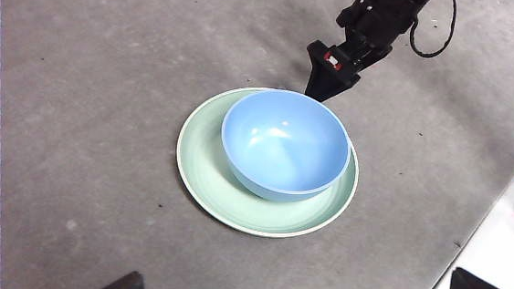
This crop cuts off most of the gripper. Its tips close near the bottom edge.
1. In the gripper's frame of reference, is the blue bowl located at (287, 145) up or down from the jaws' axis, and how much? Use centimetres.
It's 5.8 cm down.
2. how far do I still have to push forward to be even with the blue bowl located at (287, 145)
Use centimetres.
Estimated 36.3 cm.
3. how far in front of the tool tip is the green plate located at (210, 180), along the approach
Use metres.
Something like 0.304 m.
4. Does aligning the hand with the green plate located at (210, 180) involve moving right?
nope
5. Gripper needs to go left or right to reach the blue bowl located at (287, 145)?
From what I can see, left.
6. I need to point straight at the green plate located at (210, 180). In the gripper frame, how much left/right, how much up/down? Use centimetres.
Shift 9.4 cm left and 8.1 cm down.
